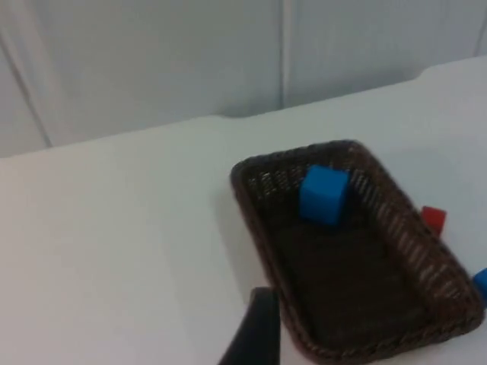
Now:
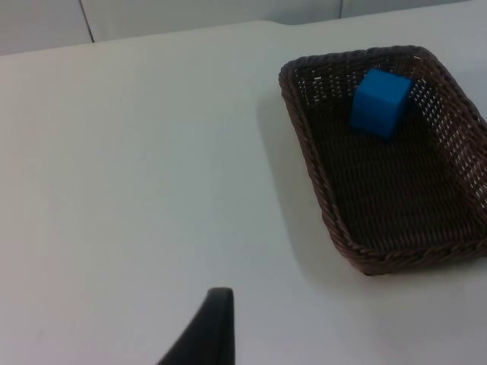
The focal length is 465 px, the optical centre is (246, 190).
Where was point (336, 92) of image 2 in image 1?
[284, 185]
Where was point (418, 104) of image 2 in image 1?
[358, 190]
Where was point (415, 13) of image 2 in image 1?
[349, 100]
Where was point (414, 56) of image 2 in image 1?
[349, 151]
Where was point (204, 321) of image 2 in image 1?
on the gripper
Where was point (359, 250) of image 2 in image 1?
[317, 351]
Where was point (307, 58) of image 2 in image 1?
[253, 158]
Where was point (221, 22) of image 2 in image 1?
[172, 120]
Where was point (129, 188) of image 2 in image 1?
[92, 300]
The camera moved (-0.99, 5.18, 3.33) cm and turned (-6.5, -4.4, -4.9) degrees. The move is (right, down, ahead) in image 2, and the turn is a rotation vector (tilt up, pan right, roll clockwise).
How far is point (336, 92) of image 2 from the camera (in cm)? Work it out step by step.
Same point in image 1: (284, 185)
Lens distortion: small
Without the rotation = (284, 185) rotated by (6.5, 4.4, 4.9) degrees = (323, 137)
Disparity in y = 137 - 92 = 45 px
Pixels from centre = 137 - 190 = -53 px
Depth = (focal length × move down - pixels from centre × move ahead) / disparity = (465 × 5.18 - (-53) × 3.33) / 45 = (2408.7 - (-176.49)) / 45 = 2585.19 / 45 = 57.4 cm
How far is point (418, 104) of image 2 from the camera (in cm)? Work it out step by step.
Same point in image 1: (358, 190)
Lens distortion: small
Without the rotation = (358, 190) rotated by (6.5, 4.4, 4.9) degrees = (399, 148)
Disparity in y = 148 - 104 = 44 px
Pixels from centre = 148 - 190 = -42 px
Depth = (focal length × move down - pixels from centre × move ahead) / disparity = (465 × 5.18 - (-42) × 3.33) / 44 = (2408.7 - (-139.86)) / 44 = 2548.56 / 44 = 57.9 cm
